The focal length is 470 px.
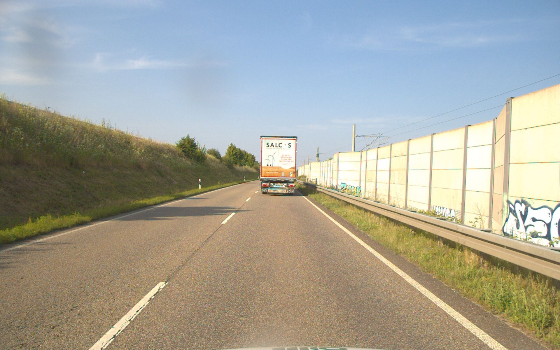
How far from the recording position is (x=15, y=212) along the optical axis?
15.7 m

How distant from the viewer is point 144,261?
27.1ft

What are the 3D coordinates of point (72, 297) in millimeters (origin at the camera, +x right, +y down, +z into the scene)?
(-2609, 1466, 5793)

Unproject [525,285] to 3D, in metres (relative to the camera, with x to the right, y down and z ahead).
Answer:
(3.20, 1.44, 6.26)

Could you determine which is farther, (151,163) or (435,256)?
(151,163)

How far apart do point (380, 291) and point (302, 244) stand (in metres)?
4.19

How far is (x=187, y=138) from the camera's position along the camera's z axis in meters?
70.7

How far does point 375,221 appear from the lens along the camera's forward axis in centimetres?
1445

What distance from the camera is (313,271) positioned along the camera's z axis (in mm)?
7590

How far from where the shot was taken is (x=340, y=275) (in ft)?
24.0

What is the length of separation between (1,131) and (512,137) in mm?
21165

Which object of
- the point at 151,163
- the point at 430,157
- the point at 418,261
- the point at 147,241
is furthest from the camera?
the point at 151,163

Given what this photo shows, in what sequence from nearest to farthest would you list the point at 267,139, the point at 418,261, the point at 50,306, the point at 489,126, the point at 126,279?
1. the point at 50,306
2. the point at 126,279
3. the point at 418,261
4. the point at 489,126
5. the point at 267,139

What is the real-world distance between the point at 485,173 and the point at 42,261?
18537 millimetres

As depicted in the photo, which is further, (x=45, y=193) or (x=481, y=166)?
(x=481, y=166)

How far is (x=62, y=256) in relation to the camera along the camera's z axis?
343 inches

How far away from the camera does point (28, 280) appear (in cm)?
661

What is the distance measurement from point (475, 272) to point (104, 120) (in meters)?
40.8

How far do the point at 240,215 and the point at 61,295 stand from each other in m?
11.7

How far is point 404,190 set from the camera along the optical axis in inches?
1337

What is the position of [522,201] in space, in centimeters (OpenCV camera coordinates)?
(729, 85, 1443)

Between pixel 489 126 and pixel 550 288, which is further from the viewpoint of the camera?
pixel 489 126

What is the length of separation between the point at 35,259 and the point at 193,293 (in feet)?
12.7
